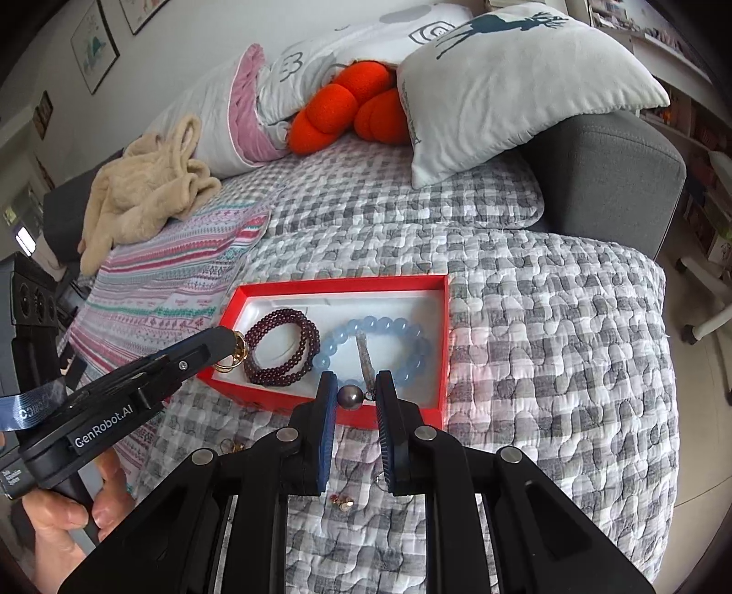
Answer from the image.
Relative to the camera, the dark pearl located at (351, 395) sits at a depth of 124 mm.
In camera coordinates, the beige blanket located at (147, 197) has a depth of 713 mm.
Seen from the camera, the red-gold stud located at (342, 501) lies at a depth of 160 mm.
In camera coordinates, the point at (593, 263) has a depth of 209 mm.
